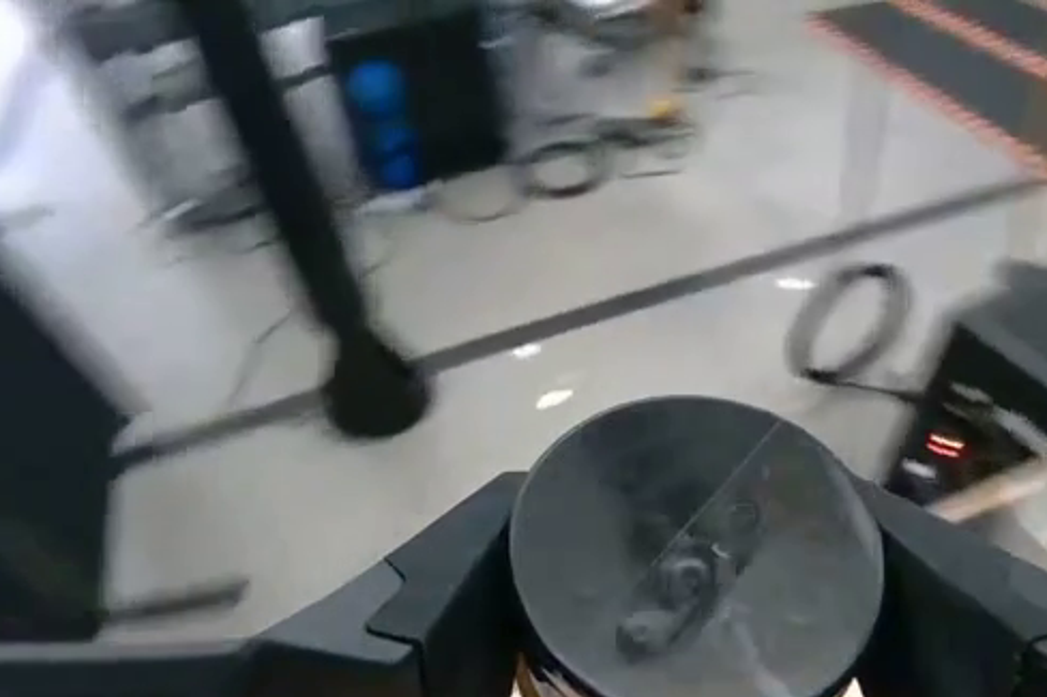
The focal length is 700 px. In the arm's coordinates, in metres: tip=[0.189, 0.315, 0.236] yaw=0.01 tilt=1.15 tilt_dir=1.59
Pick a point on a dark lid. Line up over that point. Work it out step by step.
Dark lid: at (696, 562)
Going straight down, the gripper lands at: (668, 514)
Error right in the image ≈ 0.001 m
Error up in the image ≈ -0.022 m
Image right, in the arm's axes = (cos(yaw), sin(yaw)) = (cos(0.01), sin(0.01)) = (1.000, 0.010)
Image up, in the arm's axes = (-sin(yaw), cos(yaw)) = (-0.010, 1.000)
Move = error right · image right + error up · image up = 0.001 · (1.000, 0.010) + (-0.022) · (-0.010, 1.000) = (0.001, -0.022) m
Target = tip + move = (0.189, 0.315) + (0.001, -0.022) = (0.190, 0.293) m
Distance to move = √(0.001² + (-0.022)²) = 0.022 m
Lined up to begin with (within 0.02 m)? 0.022 ≥ 0.02, so no
